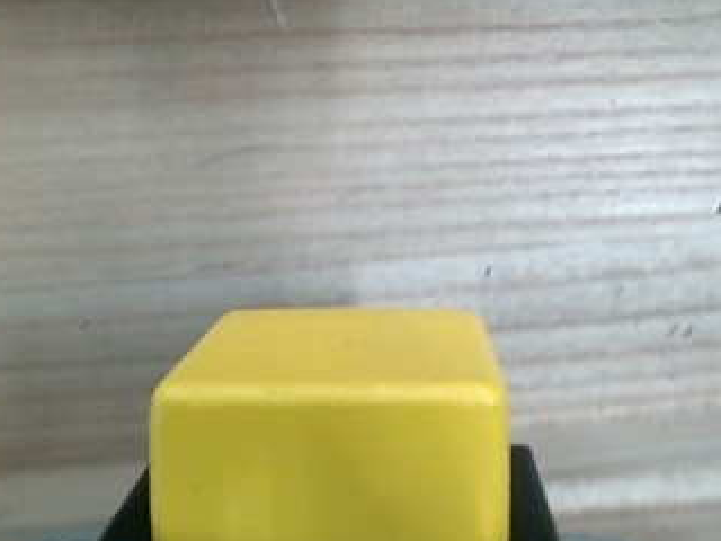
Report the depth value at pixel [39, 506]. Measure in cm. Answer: 24.8
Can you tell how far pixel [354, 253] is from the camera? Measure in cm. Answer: 25.7
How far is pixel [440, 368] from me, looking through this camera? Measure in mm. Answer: 133
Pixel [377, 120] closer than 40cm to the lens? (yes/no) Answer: Yes.
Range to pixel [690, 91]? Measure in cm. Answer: 24.6
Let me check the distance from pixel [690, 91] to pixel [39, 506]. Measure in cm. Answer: 21.6
